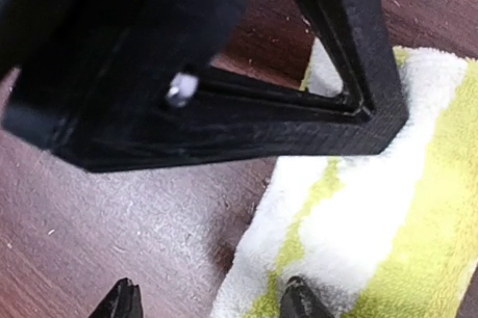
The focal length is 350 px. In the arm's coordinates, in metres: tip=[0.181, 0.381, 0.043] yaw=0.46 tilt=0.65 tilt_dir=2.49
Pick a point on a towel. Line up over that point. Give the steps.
Towel: at (382, 231)
Where the gripper would land: (218, 286)
Offset right in the image ≈ 0.047 m
Offset up in the image ≈ 0.020 m
Image right, in the arm's axes = (cos(yaw), sin(yaw)) = (cos(0.46), sin(0.46)) = (0.896, 0.444)
Image up, in the arm's axes = (-sin(yaw), cos(yaw)) = (-0.444, 0.896)
Move = offset right × image right + offset up × image up = 0.047 × (0.896, 0.444) + 0.020 × (-0.444, 0.896) = (0.033, 0.039) m
New position = tip + move = (0.181, 0.381) + (0.033, 0.039) = (0.214, 0.420) m
Length of the move = √(0.033² + 0.039²) = 0.051 m
Lined up to begin with (within 0.02 m)? 0.051 ≥ 0.02, so no
